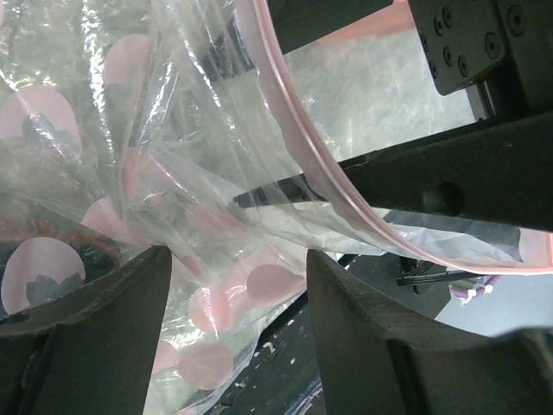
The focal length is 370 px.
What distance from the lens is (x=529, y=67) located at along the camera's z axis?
3.11 inches

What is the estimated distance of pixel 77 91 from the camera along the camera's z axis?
15.9cm

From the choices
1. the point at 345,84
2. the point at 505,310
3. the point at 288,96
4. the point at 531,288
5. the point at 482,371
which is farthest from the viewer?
the point at 531,288

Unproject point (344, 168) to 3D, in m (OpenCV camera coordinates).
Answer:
(0.018, -0.010, 0.099)

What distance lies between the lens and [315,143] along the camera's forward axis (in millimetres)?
94

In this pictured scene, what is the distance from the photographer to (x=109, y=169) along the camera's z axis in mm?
168

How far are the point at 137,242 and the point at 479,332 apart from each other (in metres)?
0.41

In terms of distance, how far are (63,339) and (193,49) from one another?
0.15 metres

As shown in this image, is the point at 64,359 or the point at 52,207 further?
the point at 52,207

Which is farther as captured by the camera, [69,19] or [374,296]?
[69,19]

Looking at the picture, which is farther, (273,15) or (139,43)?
(139,43)

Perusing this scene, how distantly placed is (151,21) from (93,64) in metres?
0.04

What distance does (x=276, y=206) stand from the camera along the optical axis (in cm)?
12.9

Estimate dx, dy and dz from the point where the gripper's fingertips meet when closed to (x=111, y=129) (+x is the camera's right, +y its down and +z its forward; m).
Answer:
(-0.061, -0.055, 0.019)

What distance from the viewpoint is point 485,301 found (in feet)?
1.42

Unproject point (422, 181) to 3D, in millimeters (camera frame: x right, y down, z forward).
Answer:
(32, -6, 84)

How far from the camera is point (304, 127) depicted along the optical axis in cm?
9.3

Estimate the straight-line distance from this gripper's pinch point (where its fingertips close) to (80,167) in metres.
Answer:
0.08

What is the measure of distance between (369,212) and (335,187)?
0.01 metres

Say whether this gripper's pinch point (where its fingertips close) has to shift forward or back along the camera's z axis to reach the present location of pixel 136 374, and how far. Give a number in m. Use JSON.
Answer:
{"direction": "back", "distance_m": 0.044}

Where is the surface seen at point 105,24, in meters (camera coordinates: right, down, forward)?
(-0.078, -0.083, 0.164)

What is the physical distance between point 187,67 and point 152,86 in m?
0.02

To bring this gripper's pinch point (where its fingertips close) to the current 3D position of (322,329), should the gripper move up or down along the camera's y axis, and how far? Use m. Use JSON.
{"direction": "down", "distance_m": 0.018}

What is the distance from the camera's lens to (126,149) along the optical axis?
170 millimetres

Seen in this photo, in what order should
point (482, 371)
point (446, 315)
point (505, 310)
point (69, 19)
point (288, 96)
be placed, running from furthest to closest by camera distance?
1. point (505, 310)
2. point (446, 315)
3. point (69, 19)
4. point (288, 96)
5. point (482, 371)

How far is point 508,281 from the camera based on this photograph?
1.526ft
